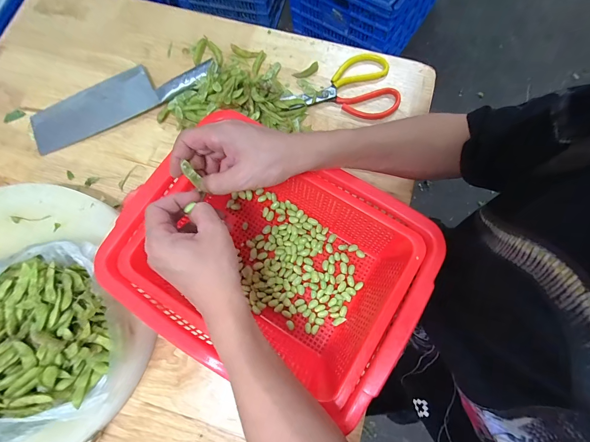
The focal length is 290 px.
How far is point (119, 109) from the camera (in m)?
0.474
